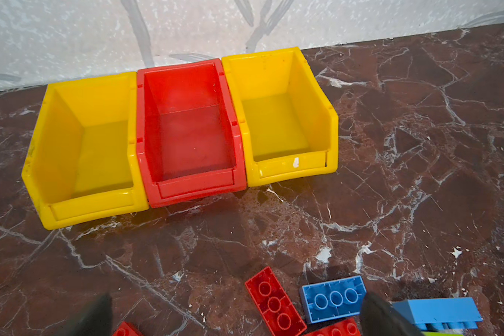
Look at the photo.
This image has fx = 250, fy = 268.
The direct distance between the blue brick at x=332, y=299 and the red container at x=190, y=153 works out to 0.25 m.
A gripper closing on the red container at x=190, y=153 needs an opening of about 0.12 m.
Between the red container at x=190, y=153 and the blue brick at x=332, y=299, the greater distance from the camera belongs to the red container.
Along its longest axis, the red container at x=190, y=153 measures 0.18 m.
